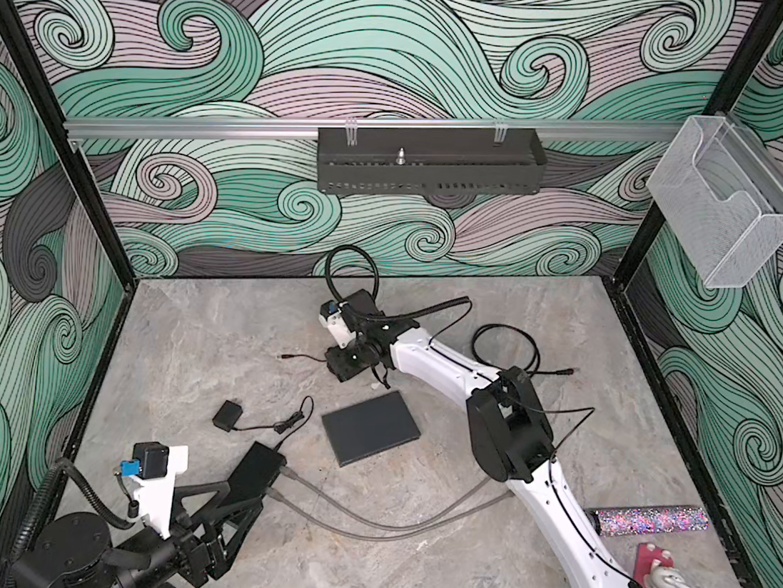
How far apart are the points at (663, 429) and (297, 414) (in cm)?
70.2
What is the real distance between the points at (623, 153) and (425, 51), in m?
0.465
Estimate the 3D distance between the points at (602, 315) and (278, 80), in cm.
86.3
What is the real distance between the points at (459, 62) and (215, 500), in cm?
80.6
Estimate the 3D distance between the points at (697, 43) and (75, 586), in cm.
117.1
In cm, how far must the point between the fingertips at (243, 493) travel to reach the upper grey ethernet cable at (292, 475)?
31.8
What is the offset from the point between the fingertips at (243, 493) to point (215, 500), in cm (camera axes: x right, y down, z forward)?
-3.5, 1.2, 1.2
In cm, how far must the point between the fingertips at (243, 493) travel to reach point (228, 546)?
7.0
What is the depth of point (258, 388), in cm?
105.1
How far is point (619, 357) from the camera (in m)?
1.112
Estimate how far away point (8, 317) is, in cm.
85.9
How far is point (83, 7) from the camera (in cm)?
84.3
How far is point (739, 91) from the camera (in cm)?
91.6
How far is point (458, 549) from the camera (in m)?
0.850
